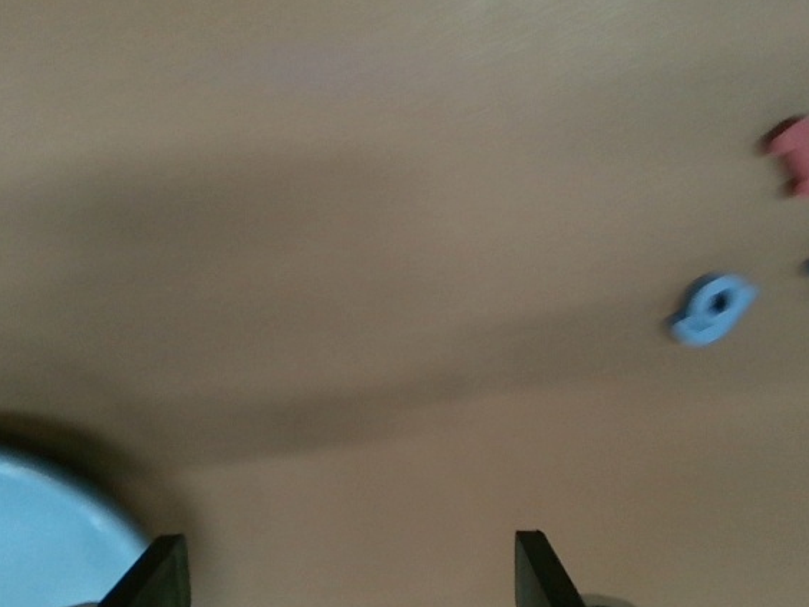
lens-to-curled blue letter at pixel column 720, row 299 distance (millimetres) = 252
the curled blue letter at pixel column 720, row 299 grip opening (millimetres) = 37
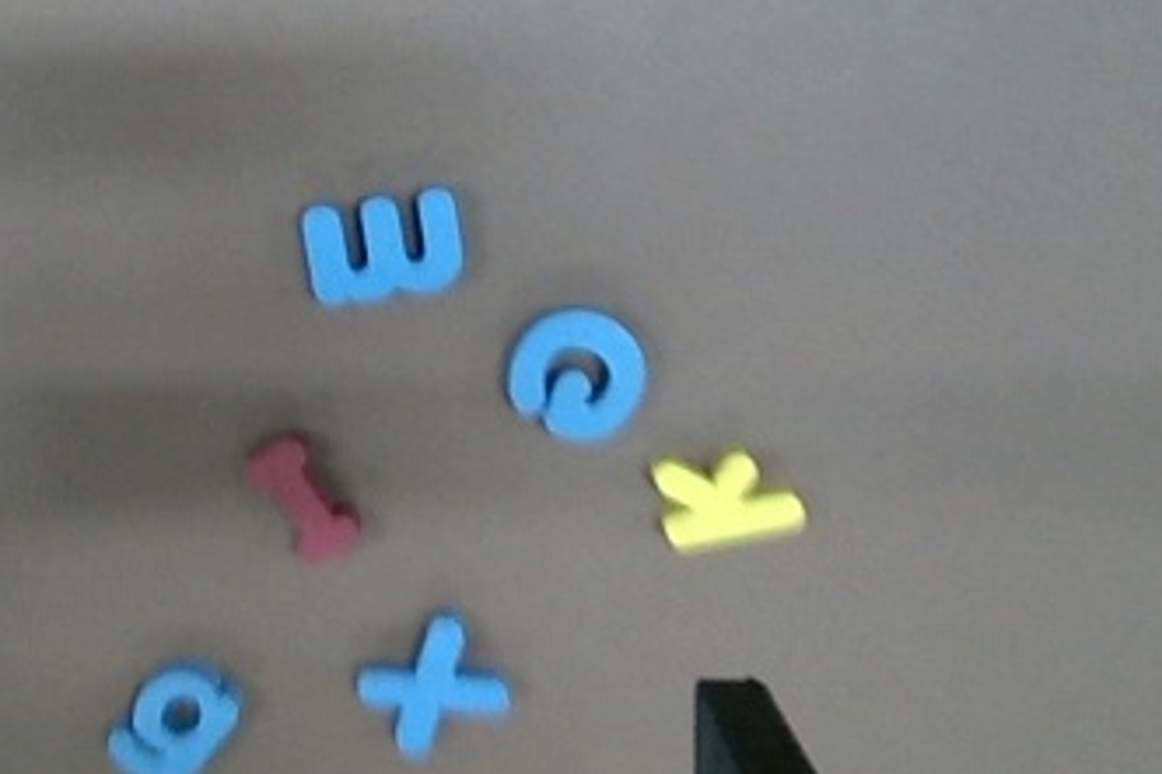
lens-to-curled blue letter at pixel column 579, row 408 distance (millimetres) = 323
